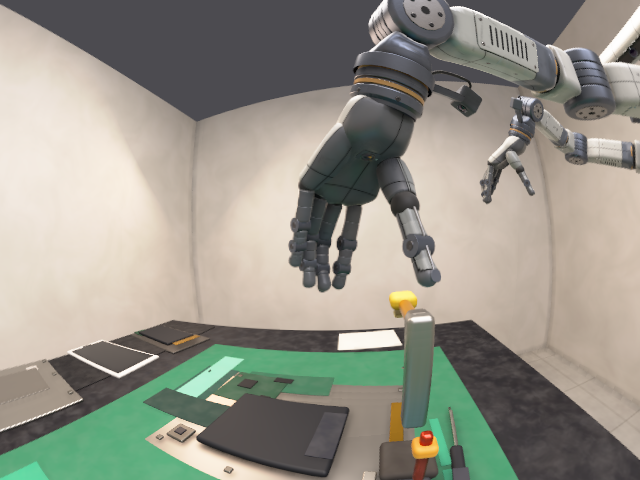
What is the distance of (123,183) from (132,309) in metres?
0.934

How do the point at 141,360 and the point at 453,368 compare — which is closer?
the point at 453,368

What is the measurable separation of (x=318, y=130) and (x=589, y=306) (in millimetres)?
2670

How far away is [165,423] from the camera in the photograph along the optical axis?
38.2 centimetres

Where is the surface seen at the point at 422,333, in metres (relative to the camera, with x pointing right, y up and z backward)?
(0.119, -0.108, -0.262)

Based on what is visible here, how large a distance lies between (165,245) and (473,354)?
223.0 cm

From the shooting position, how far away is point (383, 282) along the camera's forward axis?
1903mm

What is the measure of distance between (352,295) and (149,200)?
1831mm

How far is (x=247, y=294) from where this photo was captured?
6.983ft

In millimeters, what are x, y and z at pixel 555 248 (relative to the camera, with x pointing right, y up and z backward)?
(2077, -75, -1534)

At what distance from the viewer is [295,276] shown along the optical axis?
204.4 centimetres

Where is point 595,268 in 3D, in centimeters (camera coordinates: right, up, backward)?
(198.3, -20.5, -101.7)

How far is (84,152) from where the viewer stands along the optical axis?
1.062 m

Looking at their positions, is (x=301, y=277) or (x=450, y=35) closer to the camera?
(x=450, y=35)

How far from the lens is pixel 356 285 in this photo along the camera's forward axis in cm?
194.4

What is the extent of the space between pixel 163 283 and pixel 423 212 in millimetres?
2208

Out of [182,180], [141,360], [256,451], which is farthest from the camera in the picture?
[182,180]

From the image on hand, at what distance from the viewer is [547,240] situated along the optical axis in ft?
5.252

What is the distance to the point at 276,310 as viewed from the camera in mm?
2072

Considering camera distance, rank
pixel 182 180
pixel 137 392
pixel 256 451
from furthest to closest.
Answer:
pixel 182 180 > pixel 137 392 > pixel 256 451

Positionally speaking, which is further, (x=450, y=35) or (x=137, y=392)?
(x=137, y=392)

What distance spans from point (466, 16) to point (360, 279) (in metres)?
1.893

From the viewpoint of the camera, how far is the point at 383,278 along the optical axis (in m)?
1.904
